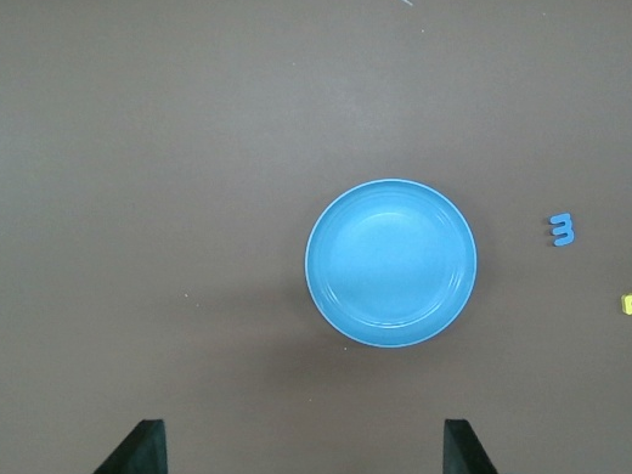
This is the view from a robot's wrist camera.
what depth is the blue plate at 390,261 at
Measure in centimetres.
55.7 cm

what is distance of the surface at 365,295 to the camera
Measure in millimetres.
562 mm

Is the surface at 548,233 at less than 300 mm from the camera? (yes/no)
no

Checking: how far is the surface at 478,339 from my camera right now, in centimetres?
56.7 cm

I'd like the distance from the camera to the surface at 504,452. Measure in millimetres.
579 mm

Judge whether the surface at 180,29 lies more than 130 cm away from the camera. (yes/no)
no

